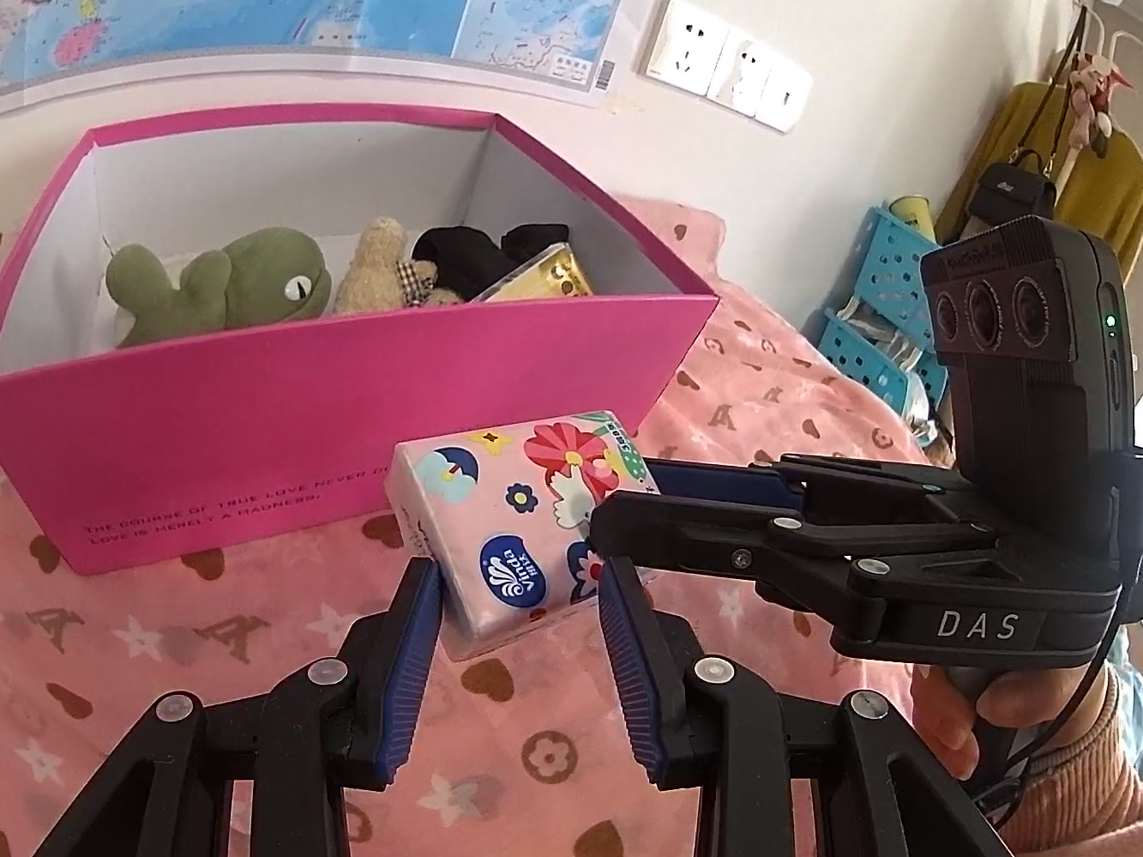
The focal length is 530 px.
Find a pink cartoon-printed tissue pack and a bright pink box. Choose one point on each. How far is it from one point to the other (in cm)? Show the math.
Pink cartoon-printed tissue pack: at (499, 504), depth ~ 12.7 cm
Bright pink box: at (184, 446), depth ~ 14.0 cm
Offset across the image ~ 10.0 cm
Depth offset = 14.0 - 12.7 = 1.3 cm
Straight-line distance = sqrt(offset across the image**2 + depth offset**2) = sqrt(10.0**2 + 1.3**2) = 10.1 cm
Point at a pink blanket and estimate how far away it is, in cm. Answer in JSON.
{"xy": [503, 841], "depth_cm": 13.8}
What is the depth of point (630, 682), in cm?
8.6
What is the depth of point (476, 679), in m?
0.18
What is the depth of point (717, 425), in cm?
33.1
